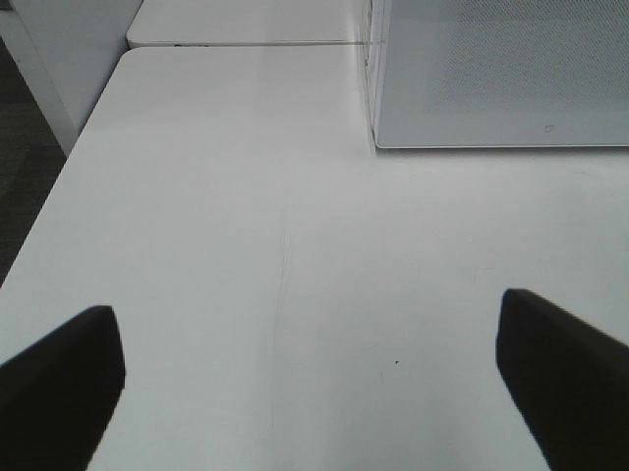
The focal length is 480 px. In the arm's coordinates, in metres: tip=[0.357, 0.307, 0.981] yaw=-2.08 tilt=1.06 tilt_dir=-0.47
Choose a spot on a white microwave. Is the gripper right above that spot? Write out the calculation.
White microwave: at (466, 73)
Where the gripper would land: below the picture
Offset right in the picture ≈ 0.140 m
Offset up in the picture ≈ 0.347 m
Picture right, in the arm's axes = (cos(yaw), sin(yaw)) = (cos(-2.08), sin(-2.08)) = (-0.487, -0.873)
Picture up, in the arm's axes = (-sin(yaw), cos(yaw)) = (0.873, -0.487)
Move = offset right · picture right + offset up · picture up = 0.140 · (-0.487, -0.873) + 0.347 · (0.873, -0.487) = (0.235, -0.291) m
Target = tip + move = (0.357, 0.307) + (0.235, -0.291) = (0.592, 0.016) m
Length of the move = √(0.235² + (-0.291)²) = 0.374 m
Lined up (within 0.02 m)? 0.374 ≥ 0.02, so no
